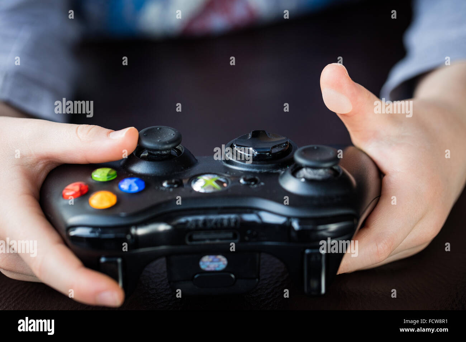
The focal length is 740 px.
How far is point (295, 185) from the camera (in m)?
0.327
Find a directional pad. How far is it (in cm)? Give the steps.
Pixel: (262, 145)
Edge pixels: (232, 143), (290, 148)
Apparent span = √((290 − 232)² + (148 − 143)²) = 58 px
True span ≈ 2.8 cm
Distance = focal length × true span ÷ apparent span = 740 × 2.8 ÷ 58 = 35.7 cm
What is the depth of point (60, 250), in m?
0.316
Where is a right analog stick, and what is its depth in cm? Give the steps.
Pixel: (316, 156)
Edge pixels: (294, 155), (338, 157)
Apparent span = √((338 − 294)² + (157 − 155)²) = 44 px
True span ≈ 1.9 cm
Distance = focal length × true span ÷ apparent span = 740 × 1.9 ÷ 44 = 32.0 cm
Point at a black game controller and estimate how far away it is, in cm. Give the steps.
Pixel: (214, 210)
Edge pixels: (47, 216), (375, 203)
Apparent span = √((375 − 47)² + (216 − 203)²) = 328 px
True span ≈ 14.4 cm
Distance = focal length × true span ÷ apparent span = 740 × 14.4 ÷ 328 = 32.5 cm
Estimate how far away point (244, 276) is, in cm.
34.7
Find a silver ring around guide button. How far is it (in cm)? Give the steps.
Pixel: (209, 182)
Edge pixels: (191, 184), (229, 182)
Apparent span = √((229 − 191)² + (184 − 182)²) = 38 px
True span ≈ 1.7 cm
Distance = focal length × true span ÷ apparent span = 740 × 1.7 ÷ 38 = 33.1 cm
